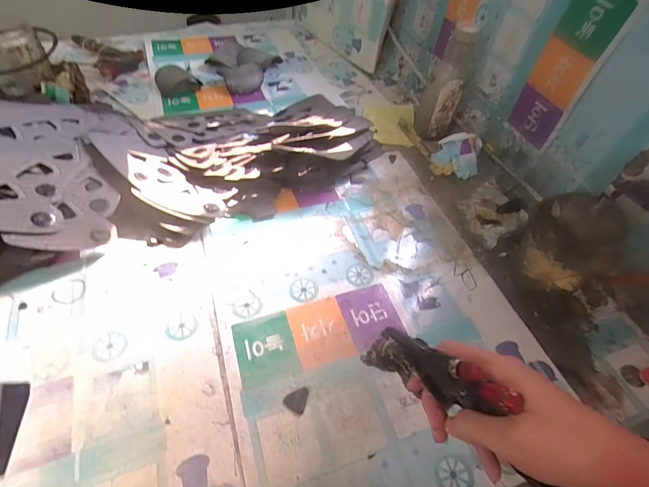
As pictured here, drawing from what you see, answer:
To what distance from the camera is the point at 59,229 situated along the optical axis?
0.472 metres

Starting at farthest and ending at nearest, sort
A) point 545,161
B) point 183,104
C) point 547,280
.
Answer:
point 183,104 > point 545,161 > point 547,280

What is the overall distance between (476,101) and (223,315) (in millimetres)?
624

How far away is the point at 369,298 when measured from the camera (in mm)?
500

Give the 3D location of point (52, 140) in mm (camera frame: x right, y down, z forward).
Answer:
(-399, -151, 527)

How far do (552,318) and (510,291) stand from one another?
0.204ft

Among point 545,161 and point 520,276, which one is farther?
point 545,161

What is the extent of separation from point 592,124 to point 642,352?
0.320 meters

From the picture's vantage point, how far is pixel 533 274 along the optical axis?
0.501m

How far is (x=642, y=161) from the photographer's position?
14.36 inches

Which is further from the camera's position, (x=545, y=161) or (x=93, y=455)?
(x=545, y=161)

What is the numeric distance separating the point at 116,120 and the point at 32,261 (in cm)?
26.4

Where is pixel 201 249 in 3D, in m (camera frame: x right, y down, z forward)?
(-0.186, 0.009, 0.541)

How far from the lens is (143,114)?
2.515 ft

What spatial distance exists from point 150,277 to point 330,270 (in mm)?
253

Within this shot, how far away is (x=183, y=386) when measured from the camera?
41.5 cm

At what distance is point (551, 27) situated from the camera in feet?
1.774

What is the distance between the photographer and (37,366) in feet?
1.377

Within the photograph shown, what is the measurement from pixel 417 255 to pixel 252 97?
1.785ft

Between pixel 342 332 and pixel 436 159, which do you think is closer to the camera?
pixel 342 332

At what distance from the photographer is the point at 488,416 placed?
0.801ft

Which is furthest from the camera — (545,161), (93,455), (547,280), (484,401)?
(545,161)

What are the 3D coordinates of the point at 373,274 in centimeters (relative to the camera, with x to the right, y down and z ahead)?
(7.2, 4.6, 52.6)
